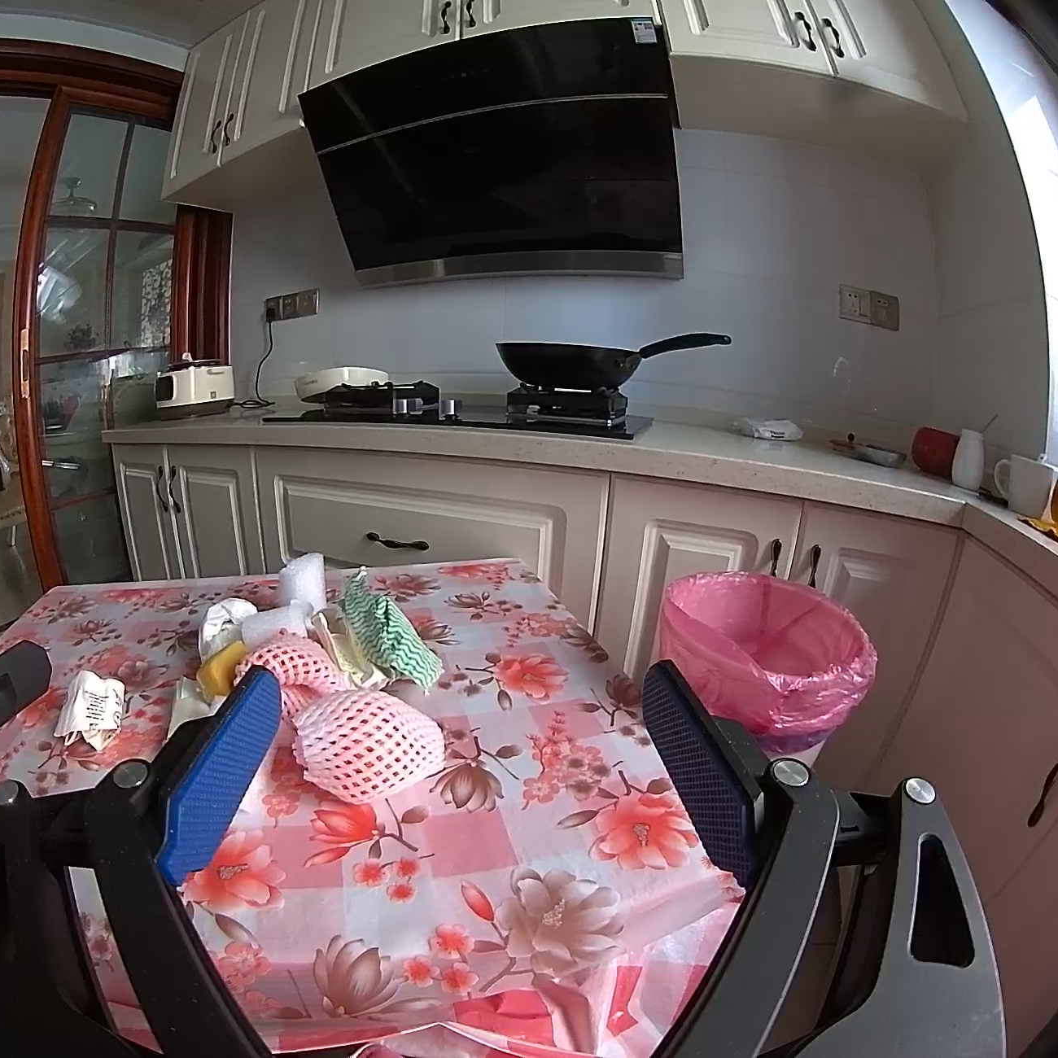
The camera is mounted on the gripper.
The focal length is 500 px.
The printed paper scrap at (91, 709) lies at roughly 0.329 m from the camera.
The width of the green patterned cloth at (392, 631) is 0.055 m.
The segment joining the printed paper scrap at (91, 709) and the green patterned cloth at (392, 631) has a length of 0.289 m.
Between the pink liner at (767, 652) and the green patterned cloth at (392, 631), the one closer to the camera is the green patterned cloth.
